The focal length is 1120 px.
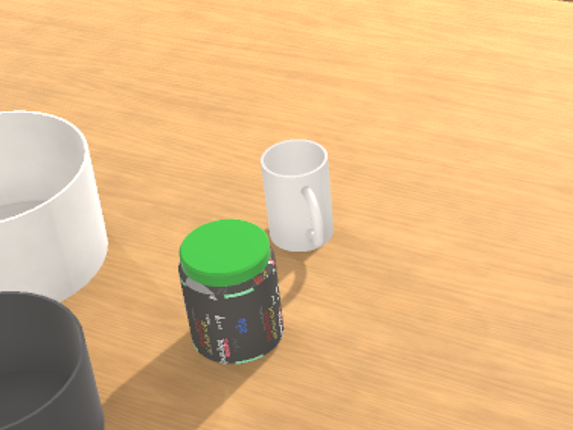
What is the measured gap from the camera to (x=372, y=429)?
0.932 meters

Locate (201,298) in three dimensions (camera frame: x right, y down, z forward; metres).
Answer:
(-0.073, 0.071, 0.961)

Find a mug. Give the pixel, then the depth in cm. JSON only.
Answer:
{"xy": [297, 195], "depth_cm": 108.8}

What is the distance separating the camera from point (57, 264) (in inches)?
42.39

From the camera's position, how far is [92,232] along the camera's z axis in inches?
43.73

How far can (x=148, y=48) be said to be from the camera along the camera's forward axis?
150.1 cm

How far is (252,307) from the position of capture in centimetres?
96.7

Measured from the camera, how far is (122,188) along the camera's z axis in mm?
1247

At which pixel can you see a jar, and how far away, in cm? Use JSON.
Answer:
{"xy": [230, 292], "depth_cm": 95.2}

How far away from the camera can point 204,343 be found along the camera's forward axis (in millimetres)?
998

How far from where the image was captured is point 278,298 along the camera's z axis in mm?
999
